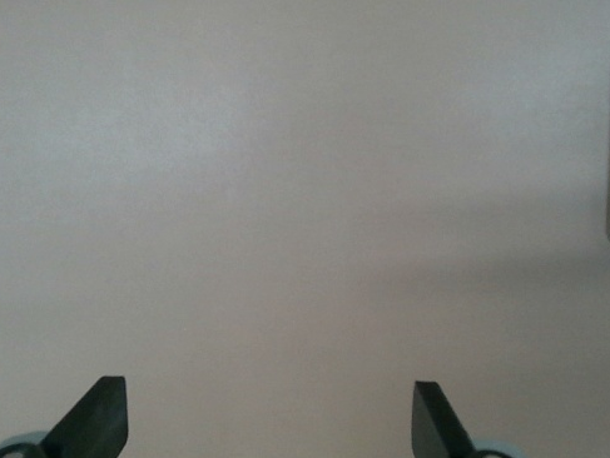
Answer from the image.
Query: Let me know whether pixel (574, 247) is farther from the camera than 100 cm. Yes or no?
Result: no
Query: How much is the distance from pixel (60, 26) to pixel (536, 297)? Tell me briefly.
Result: Straight line: 70.0 cm.
Query: Camera distance of pixel (429, 282)? Tell me briefly.
Result: Maybe 63.3 cm.
